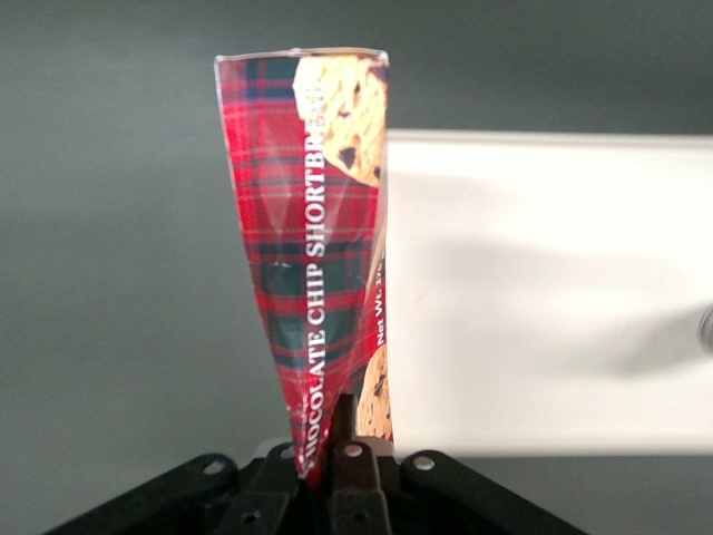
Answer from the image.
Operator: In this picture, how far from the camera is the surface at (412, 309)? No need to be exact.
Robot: 14 in.
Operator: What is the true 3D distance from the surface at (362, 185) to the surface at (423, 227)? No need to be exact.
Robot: 10 in.
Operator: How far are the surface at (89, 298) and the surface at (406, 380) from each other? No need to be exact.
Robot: 11 in.
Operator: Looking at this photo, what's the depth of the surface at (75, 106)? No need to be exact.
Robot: 12 in.
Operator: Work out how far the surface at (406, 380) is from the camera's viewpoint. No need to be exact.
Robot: 14 in.
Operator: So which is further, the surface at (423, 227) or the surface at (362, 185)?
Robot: The surface at (423, 227).
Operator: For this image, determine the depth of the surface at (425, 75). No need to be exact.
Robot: 12 in.
